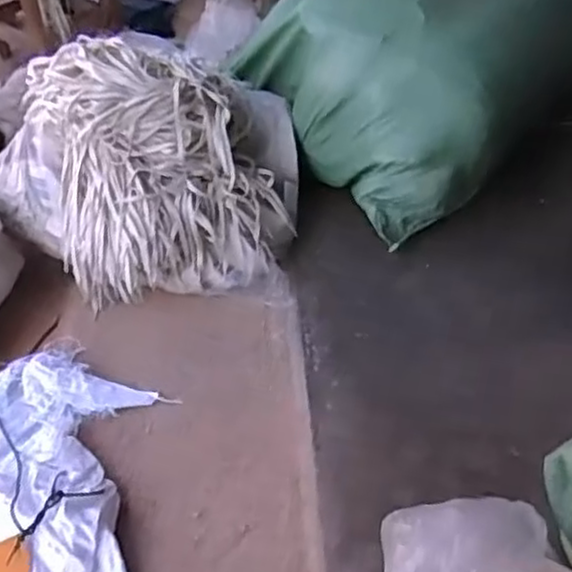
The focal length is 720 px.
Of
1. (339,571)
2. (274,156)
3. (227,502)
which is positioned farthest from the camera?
(274,156)

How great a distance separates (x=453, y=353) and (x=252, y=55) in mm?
756

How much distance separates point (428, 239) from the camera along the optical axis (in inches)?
52.95

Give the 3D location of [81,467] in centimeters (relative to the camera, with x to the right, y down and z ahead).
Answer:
(-28.1, 25.0, 98.7)

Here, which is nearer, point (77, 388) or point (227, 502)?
point (227, 502)

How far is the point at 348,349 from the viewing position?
117.7 cm

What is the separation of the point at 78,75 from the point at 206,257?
0.39 m

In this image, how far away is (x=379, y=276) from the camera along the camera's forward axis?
50.98 inches

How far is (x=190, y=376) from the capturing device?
1.17 m

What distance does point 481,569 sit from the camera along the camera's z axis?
0.70m

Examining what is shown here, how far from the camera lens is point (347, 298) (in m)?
1.25

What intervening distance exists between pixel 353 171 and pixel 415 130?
0.496 ft

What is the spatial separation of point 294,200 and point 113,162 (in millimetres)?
342

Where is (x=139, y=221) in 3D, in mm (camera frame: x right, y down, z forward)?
(-241, -105, 1198)

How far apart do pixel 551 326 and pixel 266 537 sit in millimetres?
613

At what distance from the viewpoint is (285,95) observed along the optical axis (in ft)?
4.83

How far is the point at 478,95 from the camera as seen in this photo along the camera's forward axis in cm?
120.0

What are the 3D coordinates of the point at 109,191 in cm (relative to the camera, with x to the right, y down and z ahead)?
(-29.3, -15.7, 121.7)

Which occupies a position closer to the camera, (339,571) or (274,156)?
(339,571)

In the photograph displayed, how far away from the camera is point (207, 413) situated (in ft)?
3.63

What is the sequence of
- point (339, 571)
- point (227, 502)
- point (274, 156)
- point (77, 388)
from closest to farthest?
point (339, 571), point (227, 502), point (77, 388), point (274, 156)

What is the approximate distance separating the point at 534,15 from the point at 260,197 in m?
0.65

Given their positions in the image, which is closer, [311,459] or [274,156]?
[311,459]
